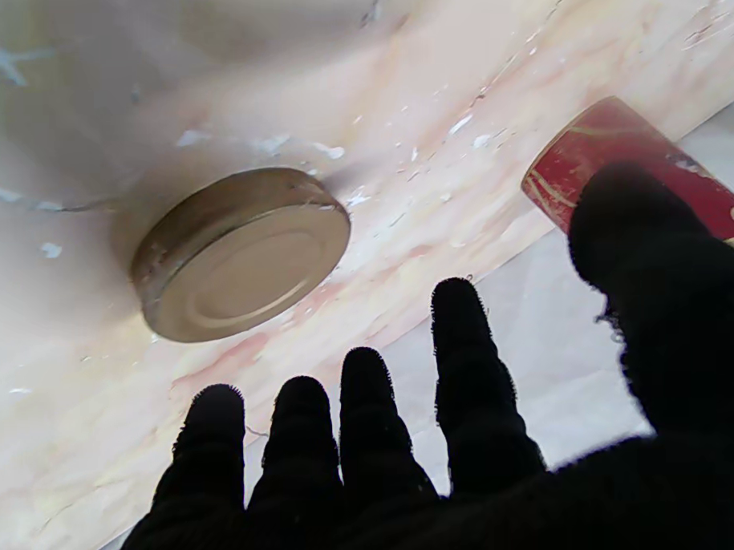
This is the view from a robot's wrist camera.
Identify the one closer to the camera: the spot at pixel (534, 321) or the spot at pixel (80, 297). the spot at pixel (80, 297)
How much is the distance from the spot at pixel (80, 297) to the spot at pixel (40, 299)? 1.3 cm
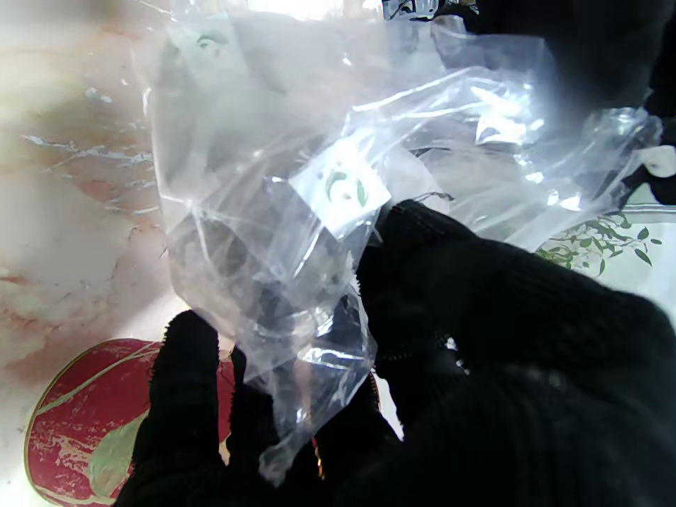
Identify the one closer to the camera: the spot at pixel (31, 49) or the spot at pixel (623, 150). the spot at pixel (623, 150)
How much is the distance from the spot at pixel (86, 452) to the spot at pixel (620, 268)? 70.0 cm
